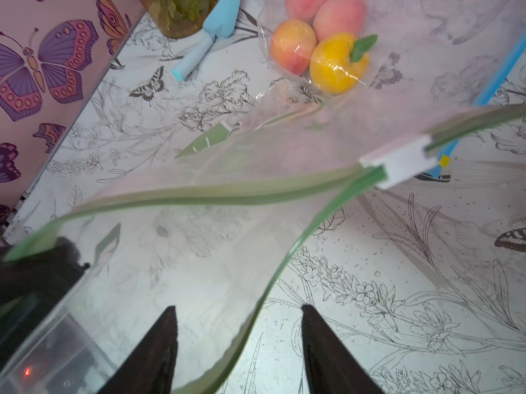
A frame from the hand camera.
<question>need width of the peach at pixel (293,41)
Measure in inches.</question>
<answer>about 2.5 inches</answer>
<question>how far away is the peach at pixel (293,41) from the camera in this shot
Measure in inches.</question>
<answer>about 12.3 inches</answer>
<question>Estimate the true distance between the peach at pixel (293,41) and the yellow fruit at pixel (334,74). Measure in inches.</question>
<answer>about 2.9 inches</answer>
